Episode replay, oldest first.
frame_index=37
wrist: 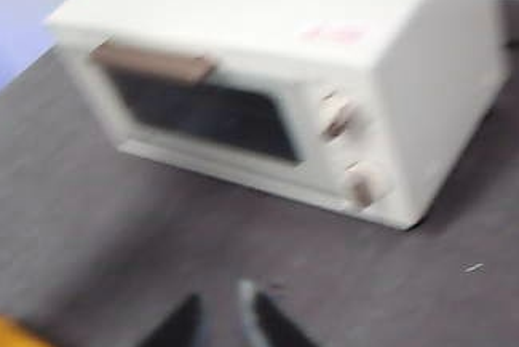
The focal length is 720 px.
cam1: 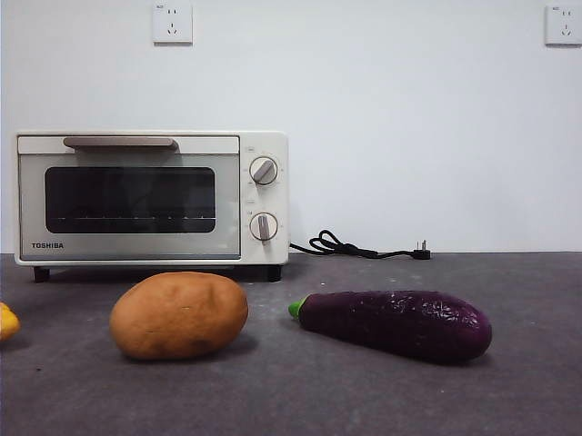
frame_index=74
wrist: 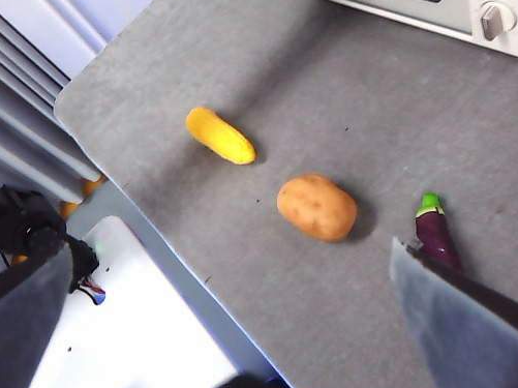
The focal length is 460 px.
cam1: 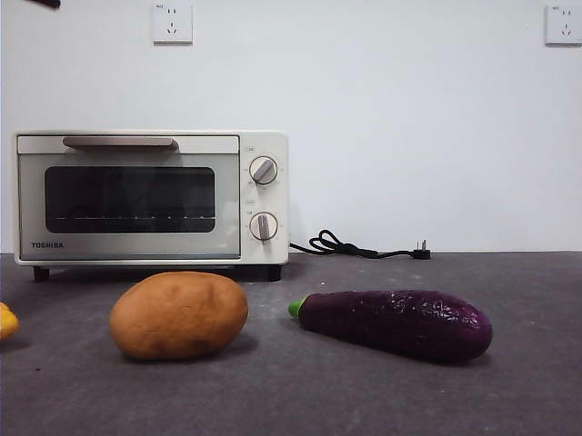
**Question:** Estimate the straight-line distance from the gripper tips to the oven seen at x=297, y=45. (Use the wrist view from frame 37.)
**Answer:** From the end effector fingertips to the oven seen at x=297, y=45 it is 41.3 centimeters.

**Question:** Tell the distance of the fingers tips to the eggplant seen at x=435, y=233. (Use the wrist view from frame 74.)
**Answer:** Measured from the fingertips, the eggplant seen at x=435, y=233 is 35.5 centimeters away.

